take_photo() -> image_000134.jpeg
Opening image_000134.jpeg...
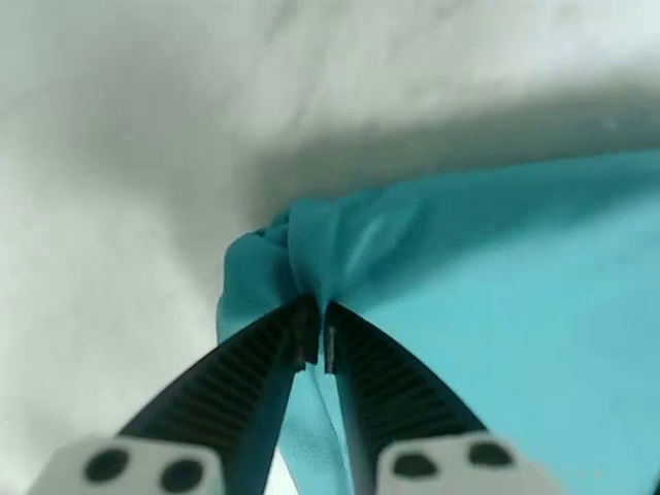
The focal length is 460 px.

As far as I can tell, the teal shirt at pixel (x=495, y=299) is 14.4 cm from the camera.
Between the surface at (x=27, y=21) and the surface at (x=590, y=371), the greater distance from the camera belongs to the surface at (x=590, y=371).
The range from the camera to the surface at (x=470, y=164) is 13.3 cm.
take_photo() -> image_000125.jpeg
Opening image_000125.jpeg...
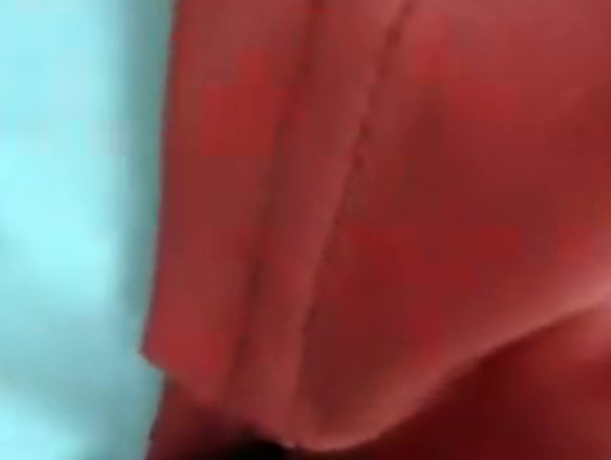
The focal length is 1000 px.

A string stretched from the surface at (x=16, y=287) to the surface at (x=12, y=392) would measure 1.5 cm.
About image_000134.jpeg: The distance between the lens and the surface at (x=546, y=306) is 14.5 cm.
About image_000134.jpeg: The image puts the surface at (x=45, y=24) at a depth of 12.1 cm.
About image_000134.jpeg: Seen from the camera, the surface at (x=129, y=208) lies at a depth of 14.6 cm.
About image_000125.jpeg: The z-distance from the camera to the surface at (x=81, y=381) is 11.6 cm.
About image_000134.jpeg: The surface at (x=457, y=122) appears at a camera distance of 12.8 cm.
